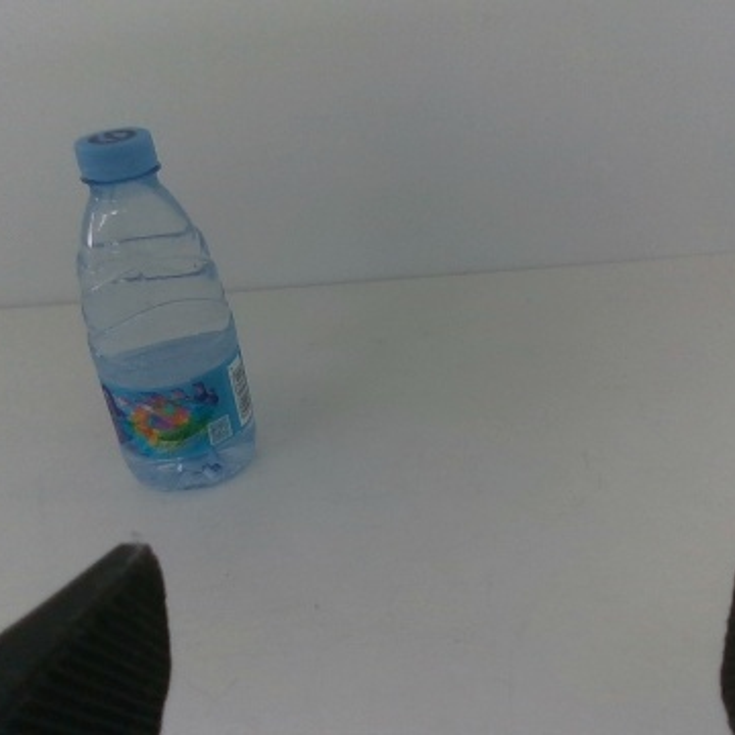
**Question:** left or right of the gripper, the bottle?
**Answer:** left

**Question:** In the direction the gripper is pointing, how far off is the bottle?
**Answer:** 291 mm

